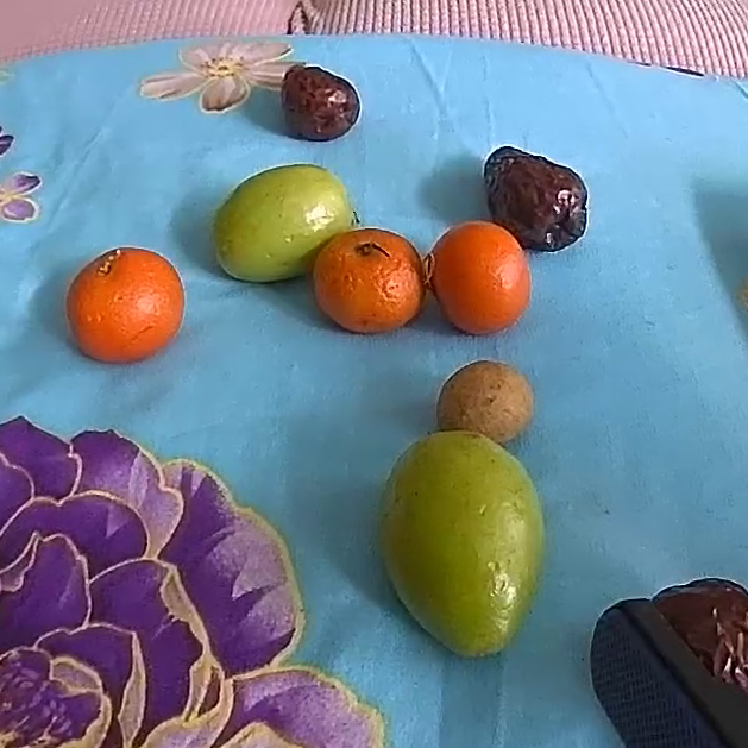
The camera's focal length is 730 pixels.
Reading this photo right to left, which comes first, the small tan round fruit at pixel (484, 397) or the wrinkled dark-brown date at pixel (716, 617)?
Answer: The wrinkled dark-brown date
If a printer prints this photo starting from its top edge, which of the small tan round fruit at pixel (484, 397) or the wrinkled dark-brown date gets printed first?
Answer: The small tan round fruit
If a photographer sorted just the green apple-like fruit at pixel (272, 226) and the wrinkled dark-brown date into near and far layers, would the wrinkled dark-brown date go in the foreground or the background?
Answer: The foreground
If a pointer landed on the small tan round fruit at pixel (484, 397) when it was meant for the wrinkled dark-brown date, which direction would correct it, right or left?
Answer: Right
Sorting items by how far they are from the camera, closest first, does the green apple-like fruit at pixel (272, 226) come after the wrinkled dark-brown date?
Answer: Yes
